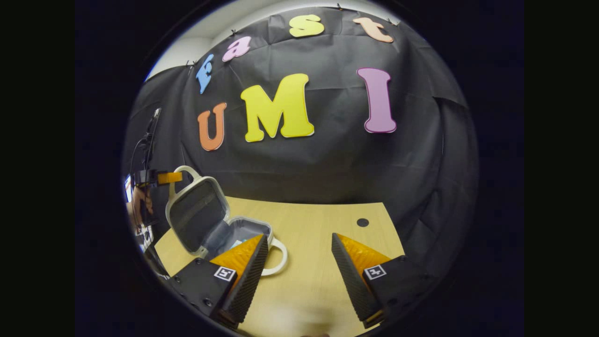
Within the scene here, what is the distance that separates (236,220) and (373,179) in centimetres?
65.1

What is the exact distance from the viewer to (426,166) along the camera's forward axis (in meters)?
0.584

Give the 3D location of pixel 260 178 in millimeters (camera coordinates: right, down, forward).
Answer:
(-213, -28, 819)

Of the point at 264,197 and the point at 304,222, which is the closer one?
the point at 304,222

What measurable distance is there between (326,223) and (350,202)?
20.9 centimetres

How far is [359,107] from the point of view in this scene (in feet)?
1.785

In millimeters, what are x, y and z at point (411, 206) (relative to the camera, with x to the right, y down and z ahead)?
(638, 157, 696)

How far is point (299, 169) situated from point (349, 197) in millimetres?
303

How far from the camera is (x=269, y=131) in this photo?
27.27 inches

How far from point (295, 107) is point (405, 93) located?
0.535 metres

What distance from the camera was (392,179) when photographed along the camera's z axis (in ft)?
2.163

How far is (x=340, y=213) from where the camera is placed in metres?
0.694

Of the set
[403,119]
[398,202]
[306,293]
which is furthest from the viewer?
[398,202]

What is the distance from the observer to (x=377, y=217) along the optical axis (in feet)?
2.043

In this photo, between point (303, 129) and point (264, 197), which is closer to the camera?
point (303, 129)

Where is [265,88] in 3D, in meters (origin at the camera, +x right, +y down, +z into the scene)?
(-0.167, -0.518, 0.601)

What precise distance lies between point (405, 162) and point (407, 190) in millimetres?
179

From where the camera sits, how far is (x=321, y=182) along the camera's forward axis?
749mm

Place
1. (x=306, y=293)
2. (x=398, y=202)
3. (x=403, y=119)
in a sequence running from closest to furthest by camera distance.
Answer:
1. (x=306, y=293)
2. (x=403, y=119)
3. (x=398, y=202)

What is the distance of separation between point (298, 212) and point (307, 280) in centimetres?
40.4

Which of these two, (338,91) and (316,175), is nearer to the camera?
(338,91)

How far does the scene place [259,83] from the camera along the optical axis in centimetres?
59.4

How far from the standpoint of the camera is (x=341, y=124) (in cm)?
59.9
